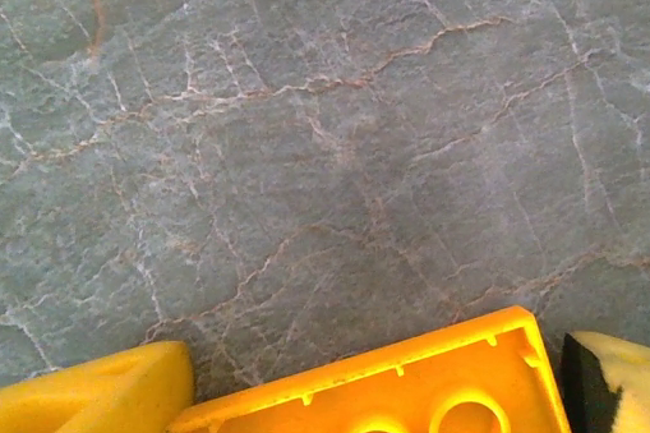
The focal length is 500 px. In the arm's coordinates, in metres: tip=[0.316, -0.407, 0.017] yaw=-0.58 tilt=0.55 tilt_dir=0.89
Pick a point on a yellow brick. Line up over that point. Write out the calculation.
Yellow brick: pixel (381, 429)
Spot straight below the gripper: (380, 360)
Gap right in the image ≈ -0.001 m
Gap up in the image ≈ -0.008 m
Image right, in the arm's axes = (cos(yaw), sin(yaw)) = (cos(-0.58), sin(-0.58)) = (0.836, -0.548)
Image up, in the arm's axes = (-sin(yaw), cos(yaw)) = (0.548, 0.836)
Move = gap right × image right + gap up × image up = -0.001 × (0.836, -0.548) + (-0.008) × (0.548, 0.836) = (-0.005, -0.006) m
New position = tip + move = (0.316, -0.407) + (-0.005, -0.006) = (0.311, -0.413) m
Distance to move = √((-0.005)² + (-0.006)²) = 0.008 m
Lined up before the move (within 0.02 m)? 0.008 < 0.02, so yes
